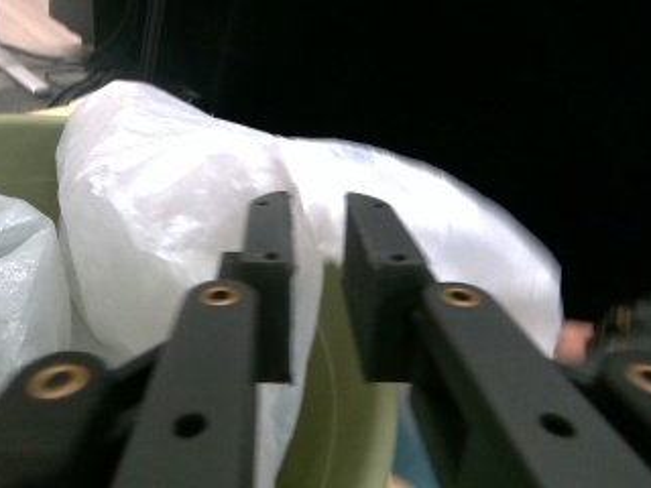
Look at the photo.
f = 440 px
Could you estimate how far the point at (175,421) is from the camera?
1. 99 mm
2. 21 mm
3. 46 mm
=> 3
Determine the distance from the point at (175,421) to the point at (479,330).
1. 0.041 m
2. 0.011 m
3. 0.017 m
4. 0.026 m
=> 1
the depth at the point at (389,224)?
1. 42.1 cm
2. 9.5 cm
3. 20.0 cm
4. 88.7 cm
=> 2
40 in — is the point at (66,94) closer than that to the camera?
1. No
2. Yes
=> 1
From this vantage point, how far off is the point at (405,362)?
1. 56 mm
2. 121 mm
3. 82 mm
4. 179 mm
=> 3
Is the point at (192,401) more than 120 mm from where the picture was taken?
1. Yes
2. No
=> 2
